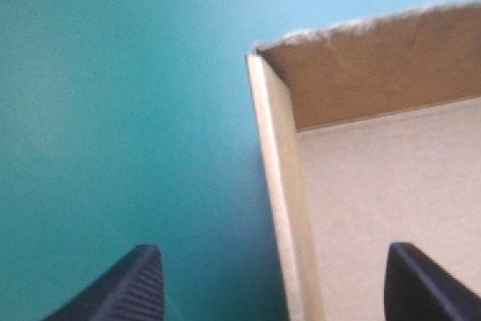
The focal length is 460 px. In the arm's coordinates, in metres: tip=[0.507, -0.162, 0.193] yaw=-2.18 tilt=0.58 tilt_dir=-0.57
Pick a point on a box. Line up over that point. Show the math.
Box: at (417, 126)
Where the gripper would land: (278, 275)
Offset right in the picture ≈ 0.072 m
Offset up in the picture ≈ 0.067 m
Picture right, in the arm's axes = (cos(yaw), sin(yaw)) = (cos(-2.18), sin(-2.18)) = (-0.572, -0.820)
Picture up, in the arm's axes = (-sin(yaw), cos(yaw)) = (0.820, -0.572)
Move = offset right × picture right + offset up × picture up = 0.072 × (-0.572, -0.820) + 0.067 × (0.820, -0.572) = (0.014, -0.097) m
Target = tip + move = (0.507, -0.162) + (0.014, -0.097) = (0.521, -0.259) m
Distance to move = √(0.014² + (-0.097)²) = 0.098 m
Lined up already (within 0.02 m)? 0.098 ≥ 0.02, so no
